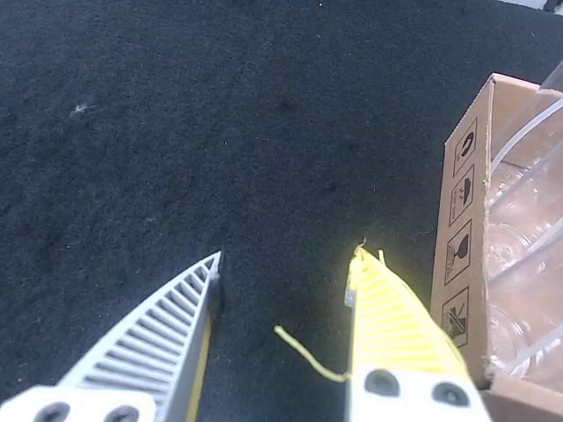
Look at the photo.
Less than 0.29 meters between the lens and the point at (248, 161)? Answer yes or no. Yes
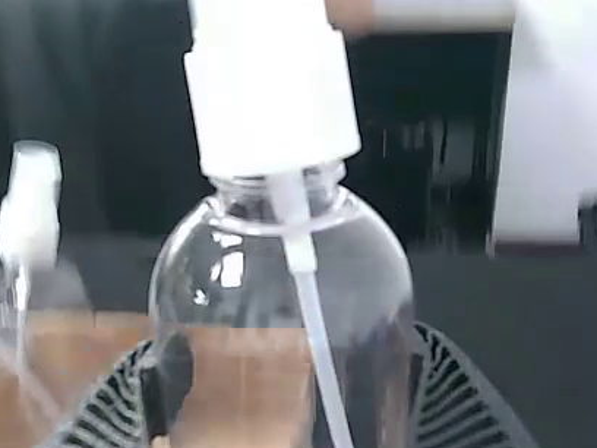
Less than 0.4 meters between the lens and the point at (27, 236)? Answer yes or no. Yes
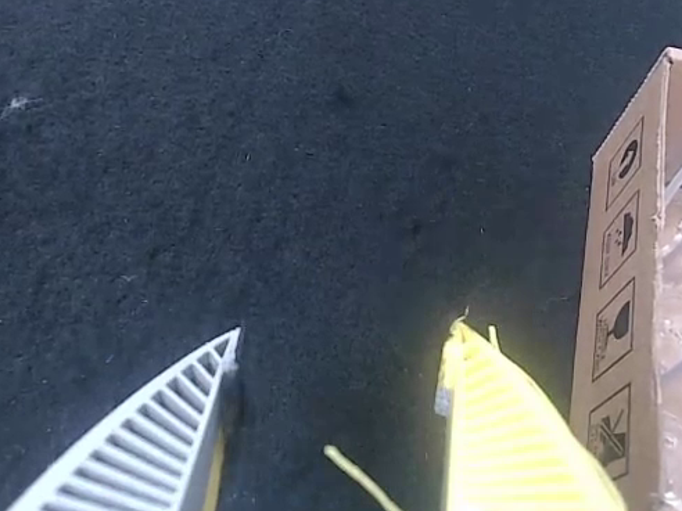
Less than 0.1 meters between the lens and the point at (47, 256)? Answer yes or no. No
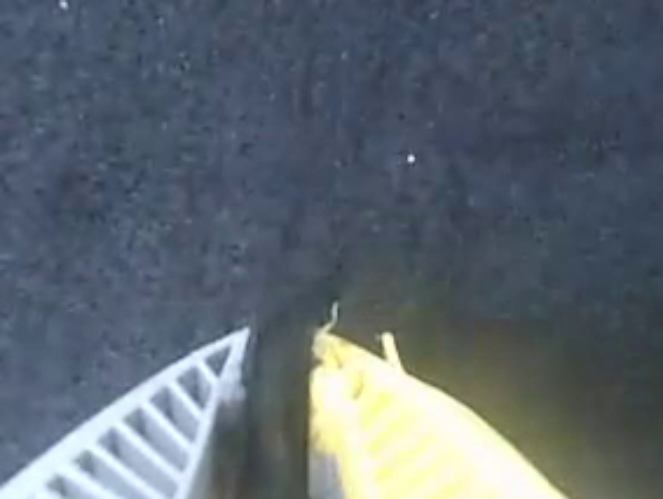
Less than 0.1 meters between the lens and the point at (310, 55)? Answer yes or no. No
